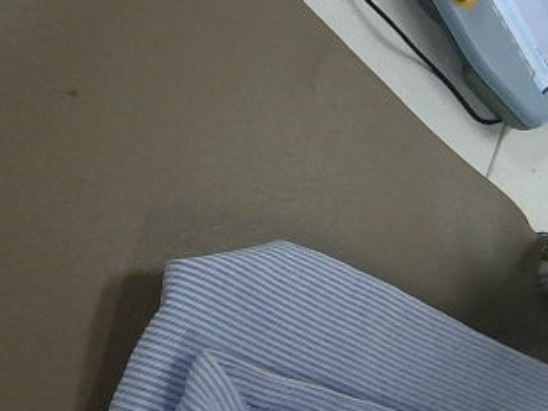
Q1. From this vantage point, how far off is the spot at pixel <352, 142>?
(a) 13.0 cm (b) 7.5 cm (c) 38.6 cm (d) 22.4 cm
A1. c

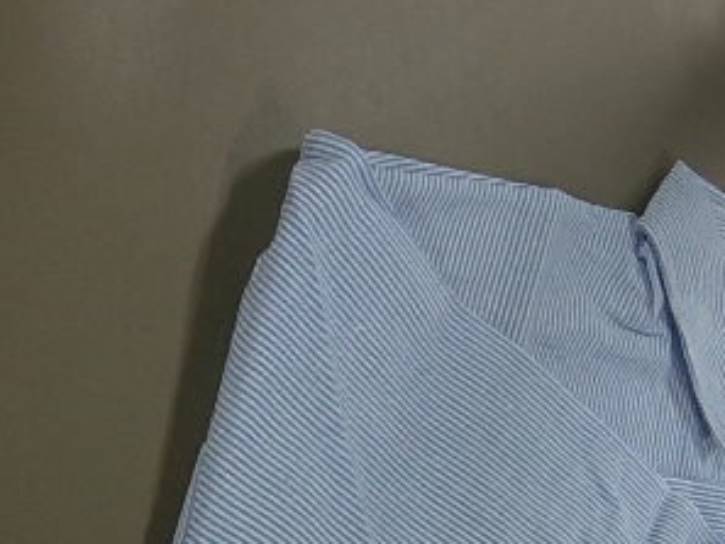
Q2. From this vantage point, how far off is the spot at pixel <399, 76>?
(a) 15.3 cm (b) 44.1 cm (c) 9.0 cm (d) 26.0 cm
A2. b

